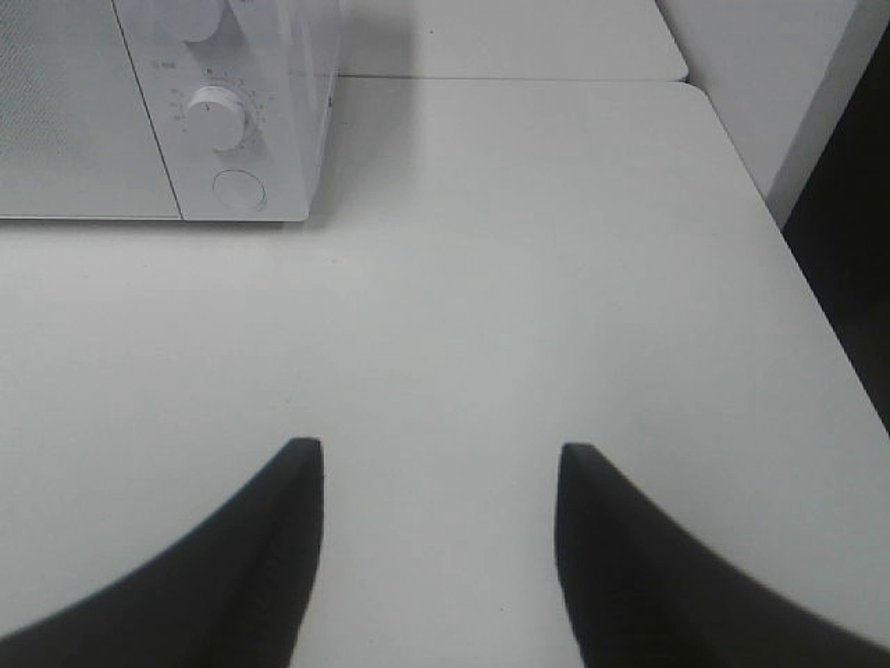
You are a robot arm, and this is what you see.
Q1. Tell me whether the round button near (239, 187) is left or right of the end effector.
A1. Left.

